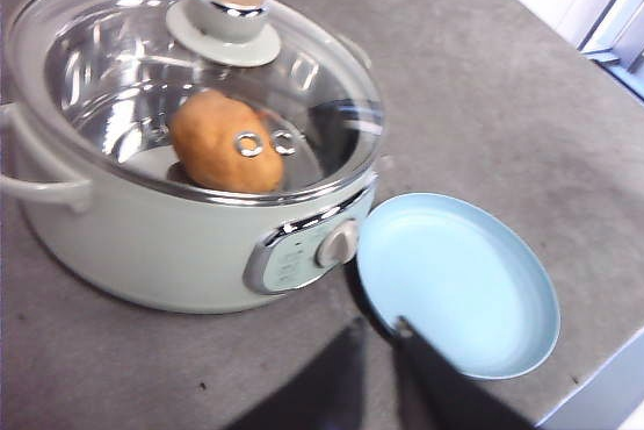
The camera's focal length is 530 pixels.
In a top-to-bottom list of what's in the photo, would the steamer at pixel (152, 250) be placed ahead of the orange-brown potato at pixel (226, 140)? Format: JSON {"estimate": "no"}
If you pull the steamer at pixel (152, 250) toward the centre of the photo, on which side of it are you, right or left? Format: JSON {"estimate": "right"}
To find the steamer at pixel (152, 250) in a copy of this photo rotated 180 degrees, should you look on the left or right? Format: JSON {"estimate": "right"}
